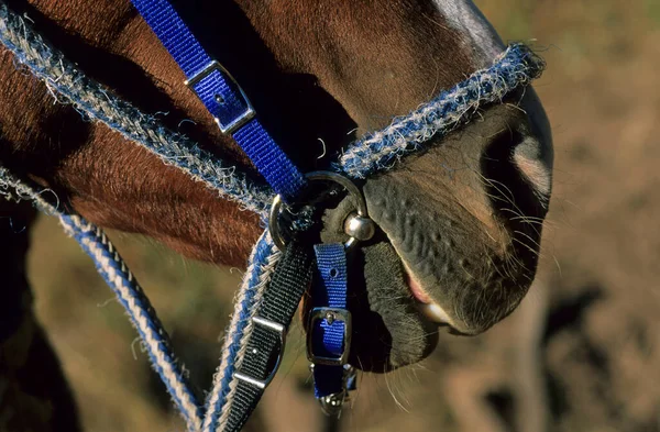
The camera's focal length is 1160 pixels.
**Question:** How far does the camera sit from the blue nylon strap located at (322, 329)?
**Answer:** 84.0 centimeters

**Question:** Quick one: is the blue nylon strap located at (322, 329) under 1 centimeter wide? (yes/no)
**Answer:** No

